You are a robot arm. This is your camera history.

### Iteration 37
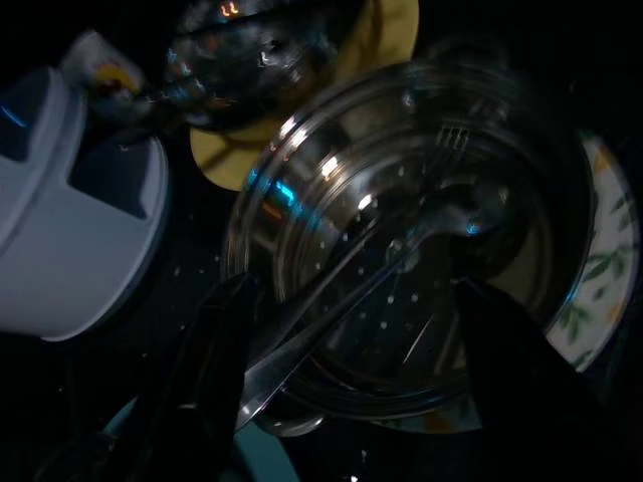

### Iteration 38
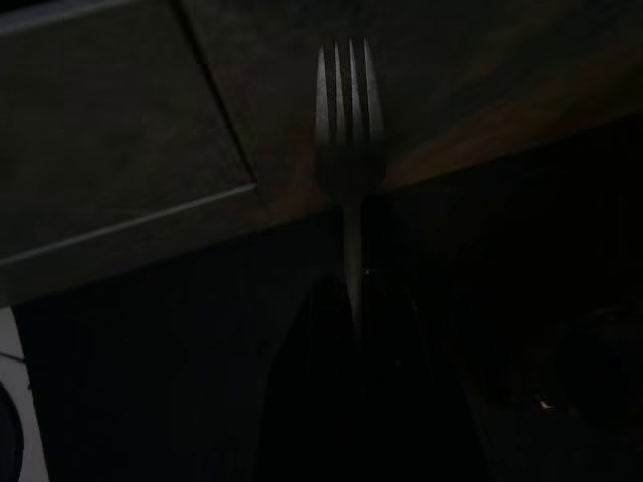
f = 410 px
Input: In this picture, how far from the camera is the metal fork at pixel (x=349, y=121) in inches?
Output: 5.6 inches.
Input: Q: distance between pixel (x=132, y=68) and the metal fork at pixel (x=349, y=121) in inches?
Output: 4.0 inches.
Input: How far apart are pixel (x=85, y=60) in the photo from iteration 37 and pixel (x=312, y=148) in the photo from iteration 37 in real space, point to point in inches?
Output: 13.0 inches.
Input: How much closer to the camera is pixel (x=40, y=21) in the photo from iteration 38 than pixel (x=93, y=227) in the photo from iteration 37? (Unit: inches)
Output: 7.3 inches.
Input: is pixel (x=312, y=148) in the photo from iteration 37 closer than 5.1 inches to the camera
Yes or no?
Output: No.
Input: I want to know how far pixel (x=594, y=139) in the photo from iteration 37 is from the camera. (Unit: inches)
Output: 8.2 inches.
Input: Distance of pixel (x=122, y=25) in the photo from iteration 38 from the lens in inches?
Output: 5.9 inches.
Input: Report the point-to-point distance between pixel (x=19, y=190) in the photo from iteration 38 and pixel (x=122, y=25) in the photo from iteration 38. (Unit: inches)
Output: 6.0 inches.
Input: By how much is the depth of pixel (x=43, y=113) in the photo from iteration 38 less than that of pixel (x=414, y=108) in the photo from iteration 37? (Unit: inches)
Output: 2.0 inches.
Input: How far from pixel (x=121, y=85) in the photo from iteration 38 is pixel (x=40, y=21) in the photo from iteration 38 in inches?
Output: 1.7 inches.
